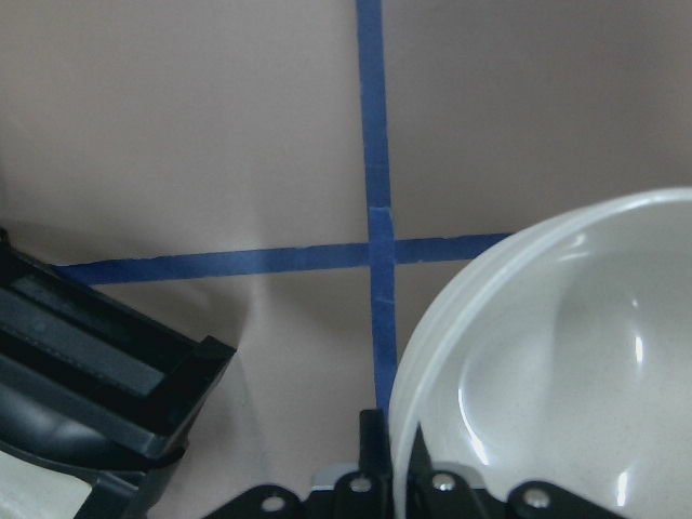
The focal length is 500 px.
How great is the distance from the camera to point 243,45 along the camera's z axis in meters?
0.194

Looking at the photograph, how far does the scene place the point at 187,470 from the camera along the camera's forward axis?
0.706ft

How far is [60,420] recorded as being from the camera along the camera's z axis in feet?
0.601

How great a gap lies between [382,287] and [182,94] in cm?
11.0

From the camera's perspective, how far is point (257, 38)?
19.3 cm

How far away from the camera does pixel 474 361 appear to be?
0.598 ft

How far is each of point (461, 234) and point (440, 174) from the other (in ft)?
0.083

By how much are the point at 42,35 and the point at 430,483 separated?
0.686ft

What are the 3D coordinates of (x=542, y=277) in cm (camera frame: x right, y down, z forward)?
(6.7, 0.5, 17.4)

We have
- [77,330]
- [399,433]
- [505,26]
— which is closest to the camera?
[399,433]

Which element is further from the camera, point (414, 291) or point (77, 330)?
point (414, 291)

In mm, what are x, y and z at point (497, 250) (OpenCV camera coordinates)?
(51, -4, 172)

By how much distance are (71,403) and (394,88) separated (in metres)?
0.153

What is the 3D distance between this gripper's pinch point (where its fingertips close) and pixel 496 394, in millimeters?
47

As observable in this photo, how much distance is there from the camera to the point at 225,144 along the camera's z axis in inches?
7.80

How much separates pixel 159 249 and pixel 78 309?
3.8cm

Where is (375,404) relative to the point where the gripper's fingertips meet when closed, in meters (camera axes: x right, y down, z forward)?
(-0.001, 0.003, 0.052)

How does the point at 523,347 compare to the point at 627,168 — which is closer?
the point at 523,347

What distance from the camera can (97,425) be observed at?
0.429 ft

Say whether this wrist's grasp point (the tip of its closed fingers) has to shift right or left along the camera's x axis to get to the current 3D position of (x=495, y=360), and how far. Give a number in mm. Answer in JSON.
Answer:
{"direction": "right", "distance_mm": 41}

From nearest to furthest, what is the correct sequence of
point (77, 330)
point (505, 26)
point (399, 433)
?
1. point (399, 433)
2. point (77, 330)
3. point (505, 26)

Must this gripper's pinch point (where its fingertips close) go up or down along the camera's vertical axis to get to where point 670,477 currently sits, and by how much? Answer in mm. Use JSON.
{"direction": "down", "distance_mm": 22}

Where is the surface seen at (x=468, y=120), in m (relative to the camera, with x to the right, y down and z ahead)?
(0.047, -0.056, 0.198)

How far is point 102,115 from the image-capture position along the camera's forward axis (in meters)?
0.196

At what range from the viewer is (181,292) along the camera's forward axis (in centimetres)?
20.5

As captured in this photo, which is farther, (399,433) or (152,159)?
(152,159)
